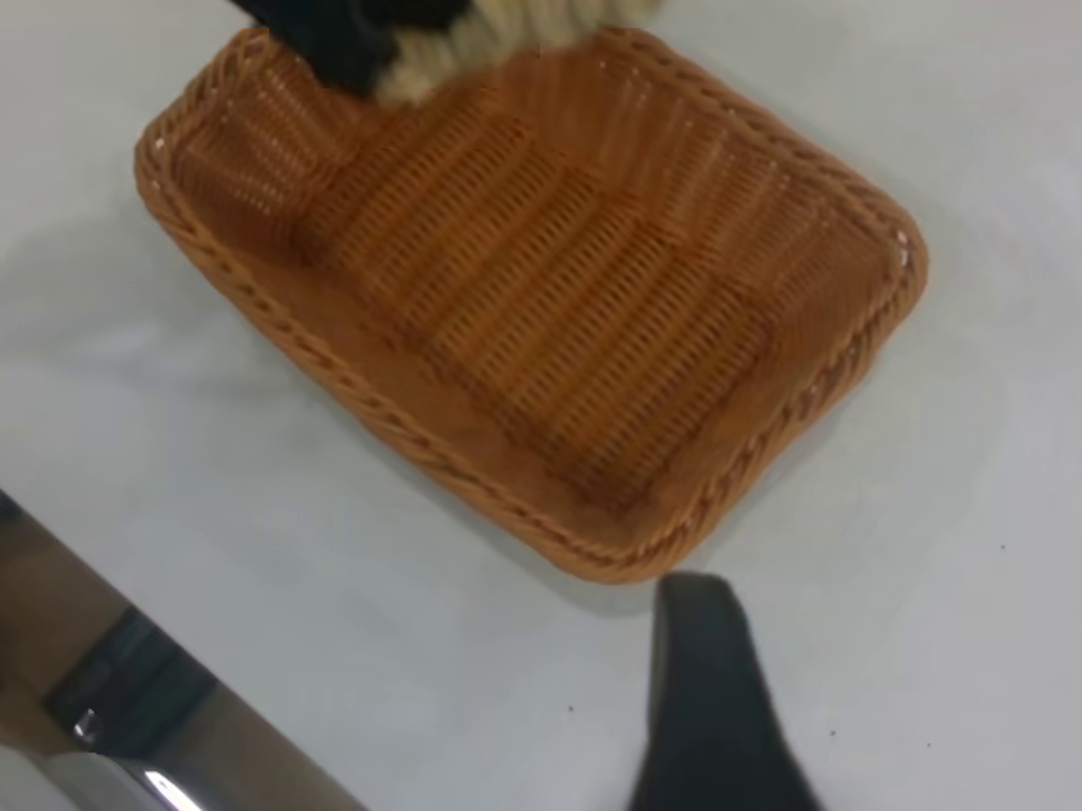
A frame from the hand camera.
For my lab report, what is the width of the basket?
29.7 centimetres.
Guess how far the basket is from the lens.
54.4 centimetres.
